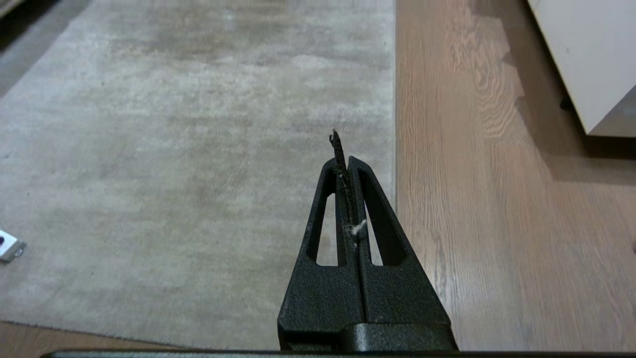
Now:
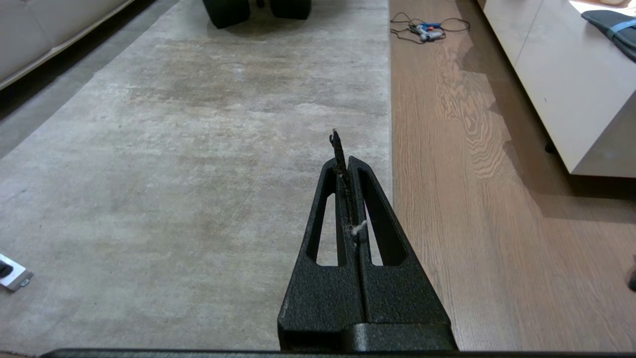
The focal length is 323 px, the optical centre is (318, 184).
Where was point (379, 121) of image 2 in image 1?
[382, 75]
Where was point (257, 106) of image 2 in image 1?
[250, 59]
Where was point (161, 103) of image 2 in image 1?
[145, 56]
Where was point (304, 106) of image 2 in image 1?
[301, 59]
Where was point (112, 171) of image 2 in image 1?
[98, 134]
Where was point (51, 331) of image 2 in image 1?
[51, 301]
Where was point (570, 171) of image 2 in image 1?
[587, 131]
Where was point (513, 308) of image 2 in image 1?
[516, 274]
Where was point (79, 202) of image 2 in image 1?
[66, 168]
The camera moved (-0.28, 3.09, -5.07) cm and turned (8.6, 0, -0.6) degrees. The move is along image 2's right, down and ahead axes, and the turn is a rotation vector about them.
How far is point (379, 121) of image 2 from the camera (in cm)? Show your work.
In image 1: (382, 75)
Lens distortion: small
With the camera's turn undone = (382, 75) rotated by (-8.6, 0, 0.6) degrees = (380, 127)
Parallax in y = 127 − 121 = 6 px, too small to triangulate
Estimated depth ≈ 121.3 cm
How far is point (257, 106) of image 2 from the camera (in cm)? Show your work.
In image 1: (250, 59)
Lens distortion: small
With the camera's turn undone = (250, 59) rotated by (-8.6, 0, 0.6) degrees = (254, 111)
Parallax in y = 111 − 106 = 5 px, too small to triangulate
Estimated depth ≈ 130.8 cm
